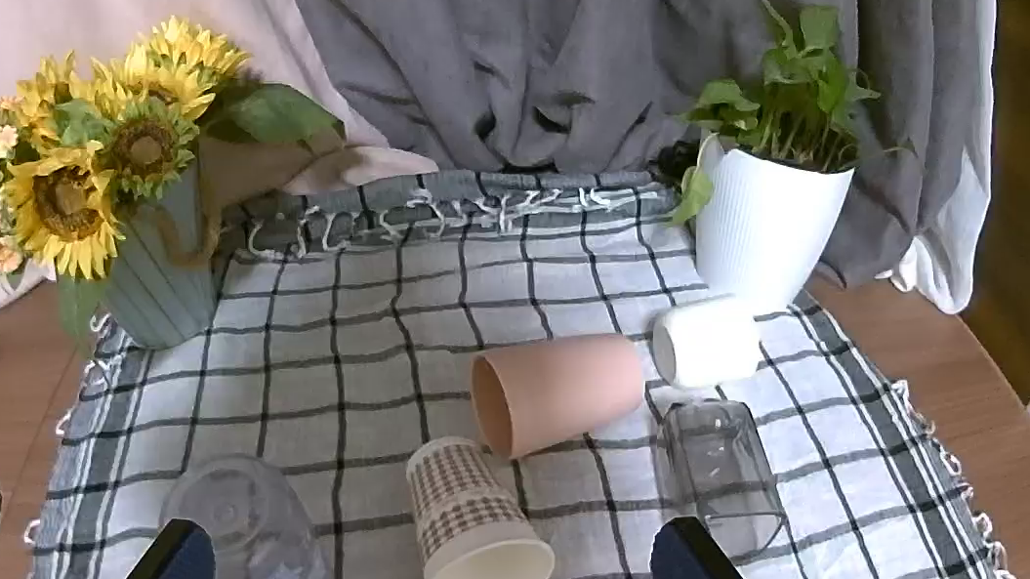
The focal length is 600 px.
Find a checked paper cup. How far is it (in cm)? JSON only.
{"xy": [477, 540], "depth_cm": 29.4}
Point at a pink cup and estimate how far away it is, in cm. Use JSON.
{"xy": [560, 389], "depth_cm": 37.3}
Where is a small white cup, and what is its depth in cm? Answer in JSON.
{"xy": [707, 340], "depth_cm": 40.1}
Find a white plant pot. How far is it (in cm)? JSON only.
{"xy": [765, 237], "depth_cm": 43.3}
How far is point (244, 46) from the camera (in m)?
0.474
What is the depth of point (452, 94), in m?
0.531
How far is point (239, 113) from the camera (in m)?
0.466
